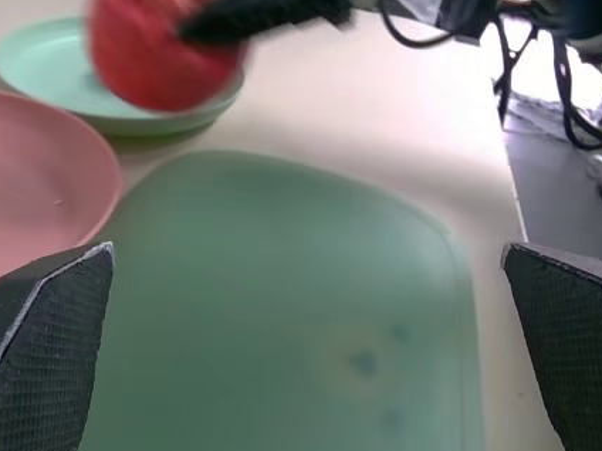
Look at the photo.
Point <490, 158> has a depth from the camera of 47 cm.
The segment joining point <530, 311> and point <310, 230> has a length of 24 cm.
The distance between the lens and point <480, 416> is 26 cm.
The real-world distance between point <480, 416> and point <311, 268> is approximately 11 cm.
